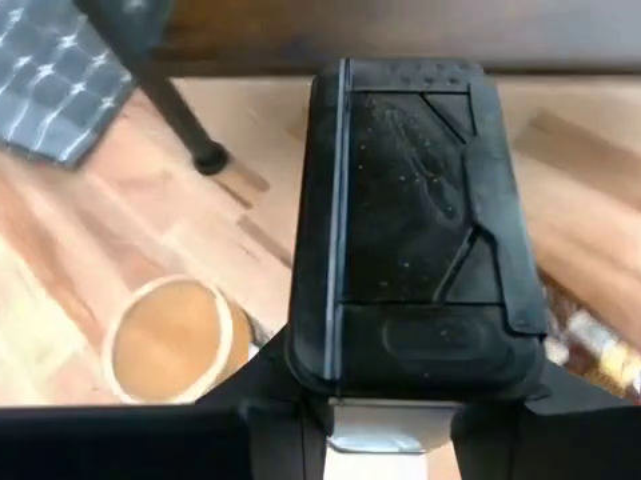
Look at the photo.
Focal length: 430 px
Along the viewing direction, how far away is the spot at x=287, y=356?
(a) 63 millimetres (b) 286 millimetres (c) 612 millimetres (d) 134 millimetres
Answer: (a)
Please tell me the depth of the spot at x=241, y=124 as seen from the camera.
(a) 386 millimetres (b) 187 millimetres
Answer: (a)
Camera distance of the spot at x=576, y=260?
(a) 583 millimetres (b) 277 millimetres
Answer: (b)
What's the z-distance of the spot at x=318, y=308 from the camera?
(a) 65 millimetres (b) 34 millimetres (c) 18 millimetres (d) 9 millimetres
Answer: (a)
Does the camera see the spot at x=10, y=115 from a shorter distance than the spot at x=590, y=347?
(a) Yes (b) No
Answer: (b)
